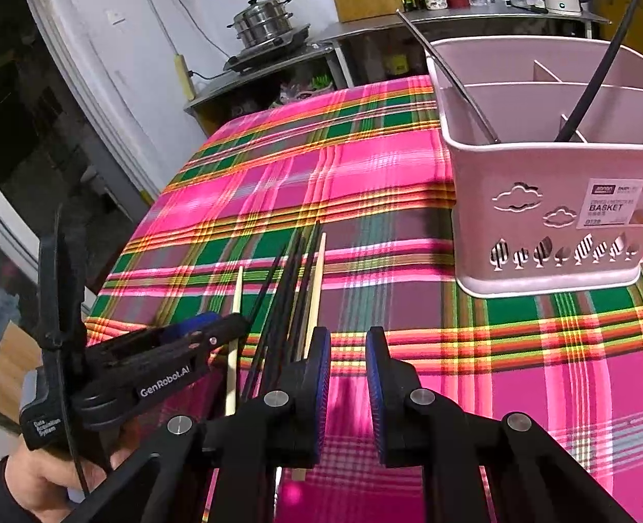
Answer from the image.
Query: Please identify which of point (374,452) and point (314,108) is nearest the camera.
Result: Point (374,452) is in front.
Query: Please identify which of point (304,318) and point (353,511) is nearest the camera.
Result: Point (353,511) is in front.
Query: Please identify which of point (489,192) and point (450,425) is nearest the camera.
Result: Point (450,425) is in front.
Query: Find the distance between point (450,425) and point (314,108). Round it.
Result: My estimate is 55 cm.
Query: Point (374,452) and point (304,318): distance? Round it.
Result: approx 11 cm
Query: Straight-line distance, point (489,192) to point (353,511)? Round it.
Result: My estimate is 18 cm.
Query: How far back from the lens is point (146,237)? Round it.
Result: The camera is 42 cm from point (146,237).
